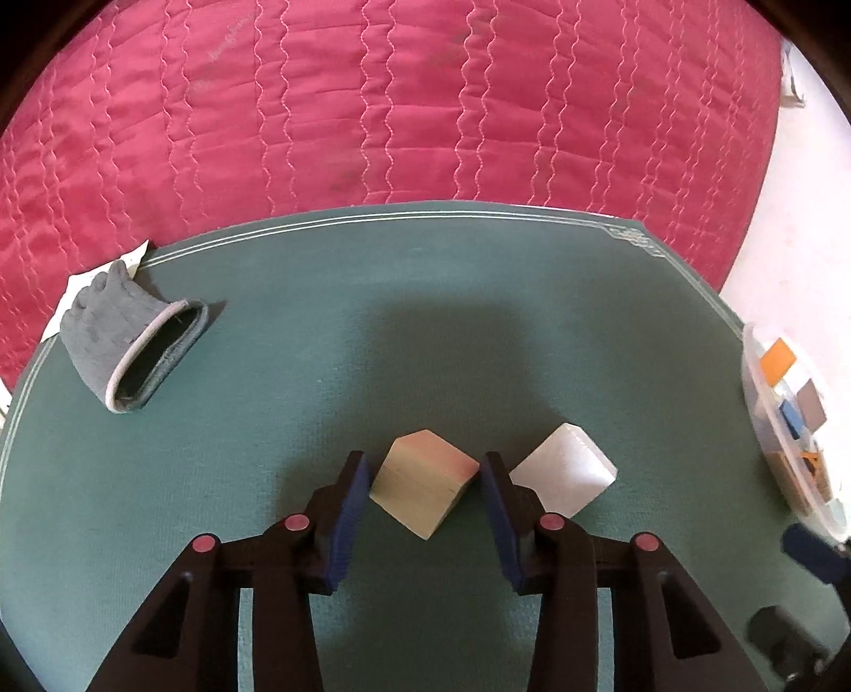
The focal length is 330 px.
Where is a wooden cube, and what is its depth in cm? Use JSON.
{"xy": [422, 482], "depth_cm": 11.2}
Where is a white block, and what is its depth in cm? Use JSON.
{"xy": [564, 468], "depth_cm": 10.8}
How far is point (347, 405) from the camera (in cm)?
14.8
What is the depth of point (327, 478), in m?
0.124
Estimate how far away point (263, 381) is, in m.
0.152
